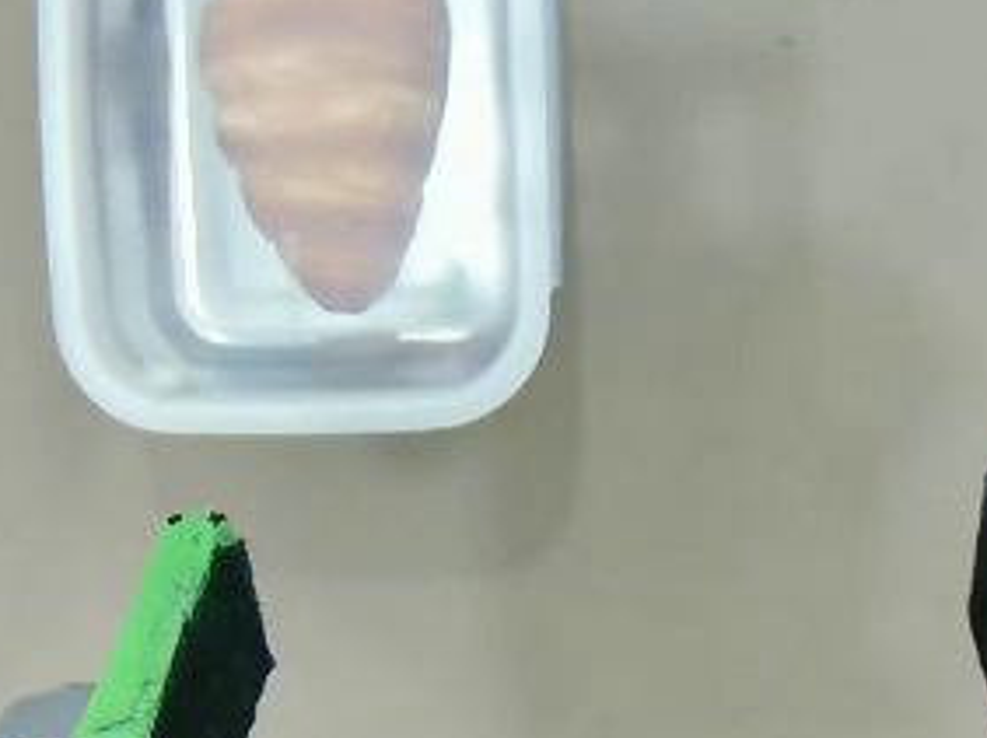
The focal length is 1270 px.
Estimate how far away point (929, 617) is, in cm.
38.0
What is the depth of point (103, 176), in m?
0.368
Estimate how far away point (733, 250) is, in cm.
37.2
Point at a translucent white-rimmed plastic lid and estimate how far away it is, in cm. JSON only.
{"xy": [190, 327], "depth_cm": 37.0}
